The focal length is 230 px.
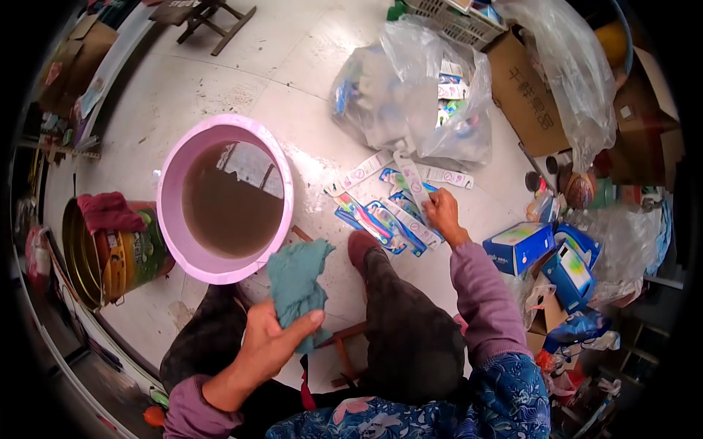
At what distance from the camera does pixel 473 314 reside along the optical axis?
319mm

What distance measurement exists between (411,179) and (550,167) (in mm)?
812

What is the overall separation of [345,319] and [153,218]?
2.196 ft

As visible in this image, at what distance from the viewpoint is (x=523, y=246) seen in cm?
54.3

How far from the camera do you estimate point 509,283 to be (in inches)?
24.71

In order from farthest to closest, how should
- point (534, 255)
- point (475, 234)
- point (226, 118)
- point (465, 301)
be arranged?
point (475, 234)
point (534, 255)
point (226, 118)
point (465, 301)

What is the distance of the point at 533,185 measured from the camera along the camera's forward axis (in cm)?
72.0

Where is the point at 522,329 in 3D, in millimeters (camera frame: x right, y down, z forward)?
(246, 165, 214)

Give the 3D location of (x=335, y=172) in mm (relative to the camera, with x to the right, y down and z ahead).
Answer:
(-39, -117, 636)

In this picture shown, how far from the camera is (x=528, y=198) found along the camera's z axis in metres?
0.72

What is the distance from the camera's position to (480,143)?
53.5 centimetres

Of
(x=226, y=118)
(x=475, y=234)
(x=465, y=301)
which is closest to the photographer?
(x=465, y=301)

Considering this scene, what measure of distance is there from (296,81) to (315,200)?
0.39 m

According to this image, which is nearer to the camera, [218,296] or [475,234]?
[218,296]

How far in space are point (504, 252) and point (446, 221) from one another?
1.110 feet

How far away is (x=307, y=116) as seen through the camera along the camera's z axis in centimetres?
63.2

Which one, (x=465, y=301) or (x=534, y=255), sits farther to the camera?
(x=534, y=255)

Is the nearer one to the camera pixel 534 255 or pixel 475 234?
pixel 534 255

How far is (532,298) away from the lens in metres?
0.53

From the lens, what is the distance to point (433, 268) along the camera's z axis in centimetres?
67.4

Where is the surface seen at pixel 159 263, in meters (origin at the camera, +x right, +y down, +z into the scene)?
(-0.565, 0.150, 0.481)

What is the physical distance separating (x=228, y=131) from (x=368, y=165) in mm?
395

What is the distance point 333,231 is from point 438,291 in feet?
1.34
